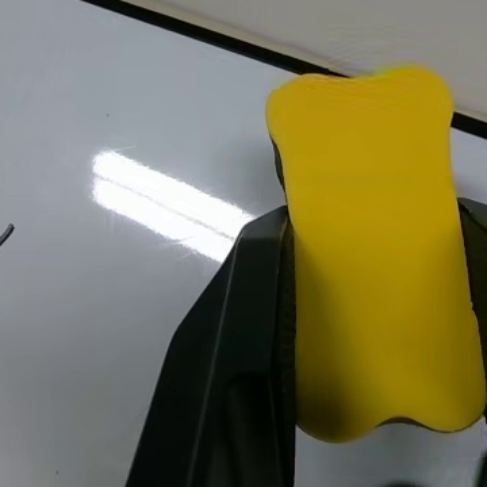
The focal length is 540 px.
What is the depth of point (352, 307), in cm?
8.8
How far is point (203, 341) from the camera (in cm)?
6.6
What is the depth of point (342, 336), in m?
0.086
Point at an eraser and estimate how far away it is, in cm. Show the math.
Position in the image: (369, 245)
Opposite edges: (358, 77), (394, 420)
Apparent span = √((394 − 358)² + (420 − 77)²) = 345 px
Real span ≈ 6.4 cm
Depth = focal length × real span ÷ apparent span = 540 × 6.4 ÷ 345 = 10.0 cm
